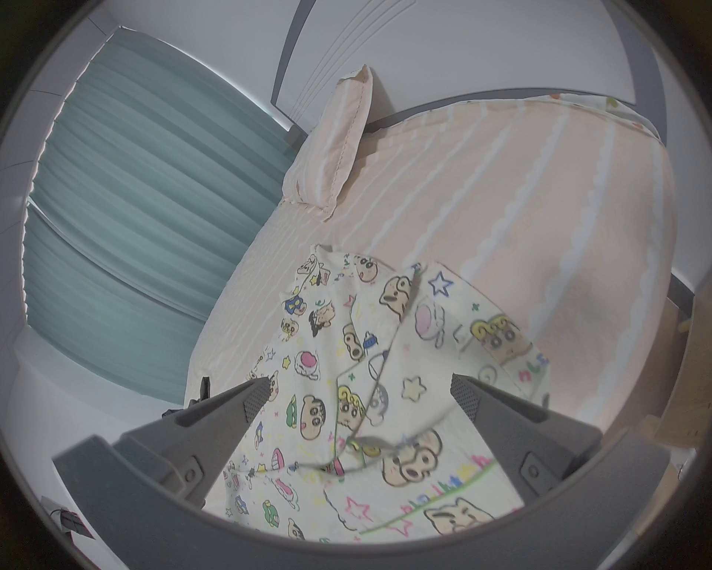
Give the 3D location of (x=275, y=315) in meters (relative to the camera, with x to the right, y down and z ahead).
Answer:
(-0.178, 0.066, 0.406)

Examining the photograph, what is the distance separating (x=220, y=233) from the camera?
1292mm

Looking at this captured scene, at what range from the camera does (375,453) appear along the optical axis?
0.138m

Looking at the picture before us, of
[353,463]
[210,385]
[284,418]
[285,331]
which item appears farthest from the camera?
[210,385]

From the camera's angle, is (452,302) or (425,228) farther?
(425,228)

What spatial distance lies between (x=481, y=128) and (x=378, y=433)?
0.464 metres

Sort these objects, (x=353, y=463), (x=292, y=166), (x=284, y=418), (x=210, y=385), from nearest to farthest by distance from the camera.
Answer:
(x=353, y=463)
(x=284, y=418)
(x=210, y=385)
(x=292, y=166)

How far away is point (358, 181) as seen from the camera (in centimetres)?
44.7

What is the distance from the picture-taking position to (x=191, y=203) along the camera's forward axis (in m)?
1.087

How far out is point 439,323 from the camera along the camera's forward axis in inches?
6.72

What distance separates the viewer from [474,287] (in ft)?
0.526

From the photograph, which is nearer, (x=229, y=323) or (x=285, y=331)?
(x=285, y=331)

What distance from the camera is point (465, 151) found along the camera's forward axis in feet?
0.815

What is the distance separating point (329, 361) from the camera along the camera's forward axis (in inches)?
9.08

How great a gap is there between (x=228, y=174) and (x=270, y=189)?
1.161ft

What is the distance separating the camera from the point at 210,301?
4.778ft

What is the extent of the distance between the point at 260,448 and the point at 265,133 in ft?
5.874

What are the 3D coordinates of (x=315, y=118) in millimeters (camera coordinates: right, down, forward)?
(-198, -819, 750)

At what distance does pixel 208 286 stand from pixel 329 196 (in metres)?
1.534

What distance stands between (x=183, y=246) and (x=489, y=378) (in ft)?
6.010

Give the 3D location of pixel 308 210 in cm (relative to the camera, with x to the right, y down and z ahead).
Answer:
(-14.8, -23.4, 57.2)

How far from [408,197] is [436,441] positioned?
316 millimetres

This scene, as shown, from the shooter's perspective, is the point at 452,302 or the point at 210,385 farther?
the point at 210,385
